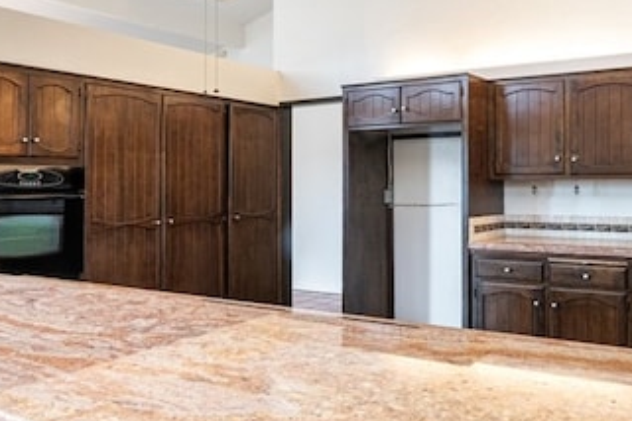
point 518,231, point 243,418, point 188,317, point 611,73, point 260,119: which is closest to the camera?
point 243,418

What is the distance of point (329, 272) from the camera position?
6261 mm

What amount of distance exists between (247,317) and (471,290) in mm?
2954

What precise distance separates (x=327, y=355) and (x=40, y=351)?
0.52 metres

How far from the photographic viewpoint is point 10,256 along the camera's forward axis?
13.9 ft

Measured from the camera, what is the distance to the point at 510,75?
176 inches

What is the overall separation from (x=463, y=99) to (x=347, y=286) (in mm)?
1821

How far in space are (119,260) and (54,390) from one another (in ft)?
13.0

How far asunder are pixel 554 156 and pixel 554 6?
1.14 meters

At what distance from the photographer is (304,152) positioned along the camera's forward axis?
635cm

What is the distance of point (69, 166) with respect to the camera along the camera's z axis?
453 centimetres

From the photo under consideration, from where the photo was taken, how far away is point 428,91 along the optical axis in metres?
4.38

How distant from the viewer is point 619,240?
4.08 m

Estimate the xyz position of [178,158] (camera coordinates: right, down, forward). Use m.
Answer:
(-1.08, -0.43, 5.25)

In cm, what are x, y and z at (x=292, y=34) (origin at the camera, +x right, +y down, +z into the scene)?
(-20, -164, 590)

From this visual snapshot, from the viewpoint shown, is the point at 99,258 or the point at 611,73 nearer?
the point at 611,73

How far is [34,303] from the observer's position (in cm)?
169

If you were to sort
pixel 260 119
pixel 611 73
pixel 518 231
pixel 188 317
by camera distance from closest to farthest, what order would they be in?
pixel 188 317
pixel 611 73
pixel 518 231
pixel 260 119

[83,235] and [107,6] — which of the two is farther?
[107,6]

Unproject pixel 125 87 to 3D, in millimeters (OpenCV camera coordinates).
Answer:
(-1389, -919, 4877)

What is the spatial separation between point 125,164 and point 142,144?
0.22 meters

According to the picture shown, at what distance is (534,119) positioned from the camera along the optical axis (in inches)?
165

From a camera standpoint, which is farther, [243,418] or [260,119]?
[260,119]
